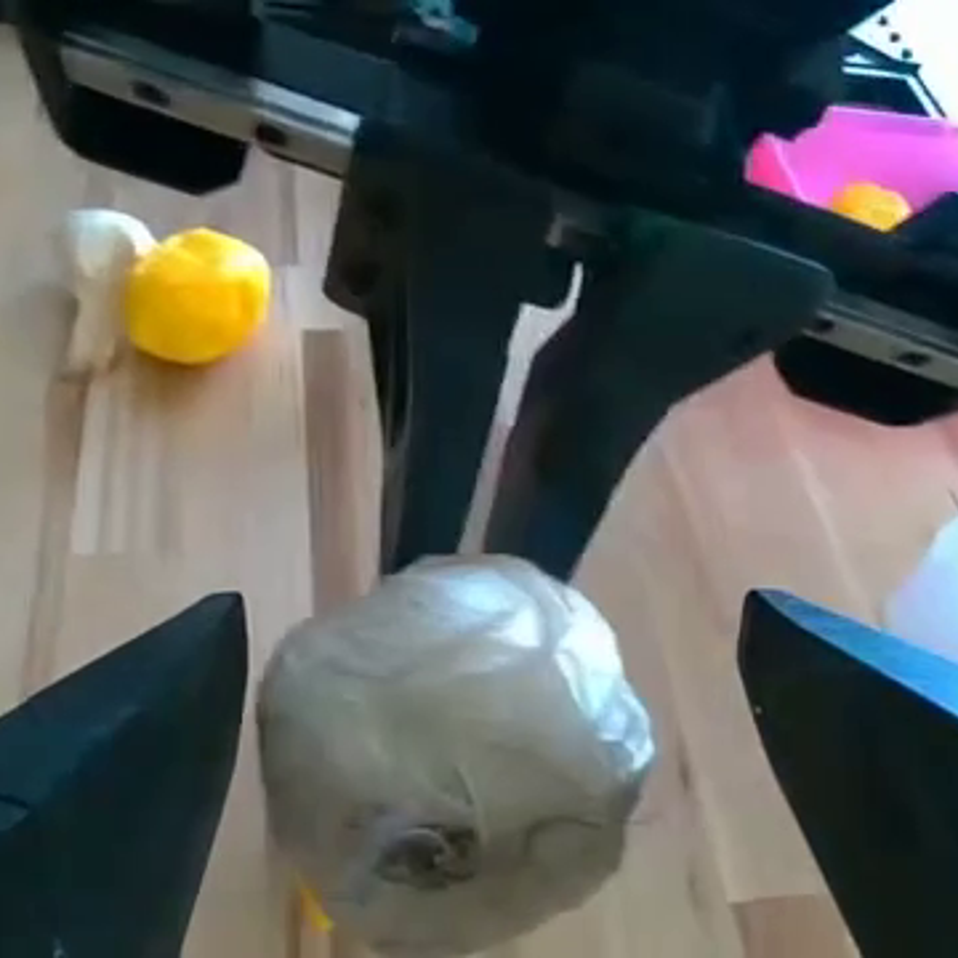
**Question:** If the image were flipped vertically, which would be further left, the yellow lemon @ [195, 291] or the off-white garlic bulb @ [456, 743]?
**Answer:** the yellow lemon

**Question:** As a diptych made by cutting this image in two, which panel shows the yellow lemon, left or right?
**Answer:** left

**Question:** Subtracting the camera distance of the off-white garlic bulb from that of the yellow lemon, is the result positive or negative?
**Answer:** positive

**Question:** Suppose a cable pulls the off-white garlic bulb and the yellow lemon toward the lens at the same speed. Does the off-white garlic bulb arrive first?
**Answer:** yes

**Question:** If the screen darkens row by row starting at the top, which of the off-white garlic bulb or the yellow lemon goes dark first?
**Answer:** the yellow lemon

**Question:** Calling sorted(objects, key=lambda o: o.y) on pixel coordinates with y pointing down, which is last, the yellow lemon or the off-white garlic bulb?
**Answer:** the off-white garlic bulb

